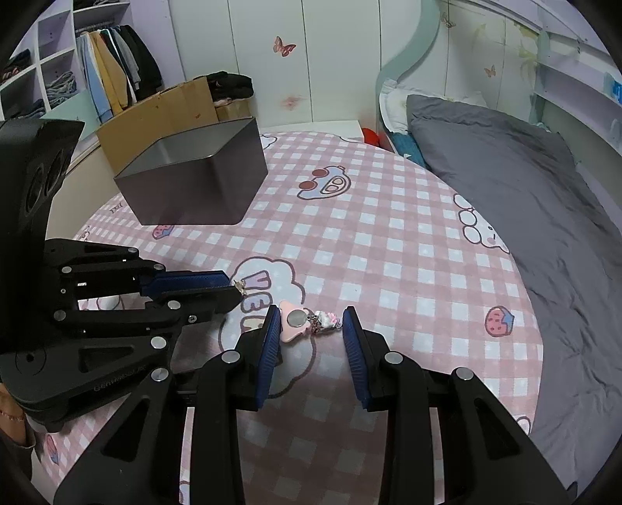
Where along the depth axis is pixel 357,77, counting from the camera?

The camera is 1.041m from pixel 357,77.

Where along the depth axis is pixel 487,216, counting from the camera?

The camera is 0.472m from pixel 487,216.

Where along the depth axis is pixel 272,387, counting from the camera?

The camera is 0.113m from pixel 272,387.

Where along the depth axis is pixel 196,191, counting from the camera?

The camera is 0.181m from pixel 196,191.

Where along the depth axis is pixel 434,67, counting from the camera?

The camera is 0.895m from pixel 434,67.

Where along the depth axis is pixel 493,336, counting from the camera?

The camera is 0.112m from pixel 493,336.

